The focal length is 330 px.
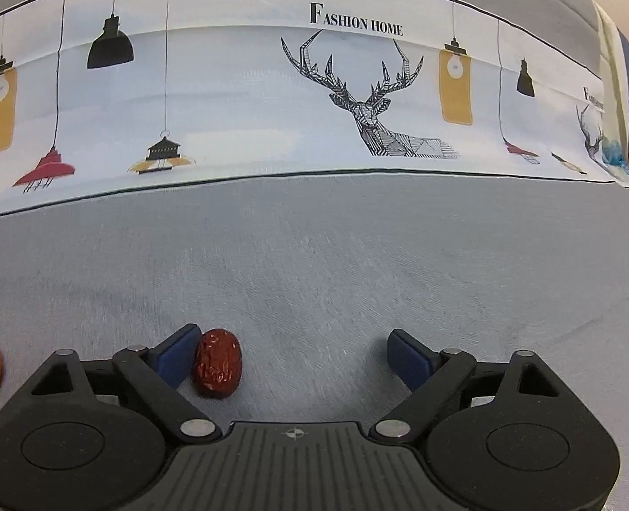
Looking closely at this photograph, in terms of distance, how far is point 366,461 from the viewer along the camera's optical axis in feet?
0.161

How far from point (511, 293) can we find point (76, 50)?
481 millimetres

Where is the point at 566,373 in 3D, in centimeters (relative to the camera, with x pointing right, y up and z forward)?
(14.7, -6.7, 14.1)

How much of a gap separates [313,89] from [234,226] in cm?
23.0

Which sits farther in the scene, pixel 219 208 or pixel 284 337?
pixel 219 208

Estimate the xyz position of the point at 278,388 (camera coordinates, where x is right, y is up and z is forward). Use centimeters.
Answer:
(-1.5, -5.6, 13.1)

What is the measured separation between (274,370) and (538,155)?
0.522m

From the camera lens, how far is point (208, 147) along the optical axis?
0.973ft

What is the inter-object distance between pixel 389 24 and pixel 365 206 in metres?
0.286

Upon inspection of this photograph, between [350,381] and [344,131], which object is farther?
[344,131]

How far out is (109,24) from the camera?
253 millimetres

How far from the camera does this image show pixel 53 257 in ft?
0.566

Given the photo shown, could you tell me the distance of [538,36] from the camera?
1.313ft

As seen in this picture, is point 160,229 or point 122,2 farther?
point 122,2

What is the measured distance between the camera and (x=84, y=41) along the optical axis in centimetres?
24.9

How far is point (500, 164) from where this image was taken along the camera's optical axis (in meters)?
0.365

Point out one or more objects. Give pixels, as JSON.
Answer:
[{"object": "white printed band", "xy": [254, 104]}]

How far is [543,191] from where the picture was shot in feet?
1.086
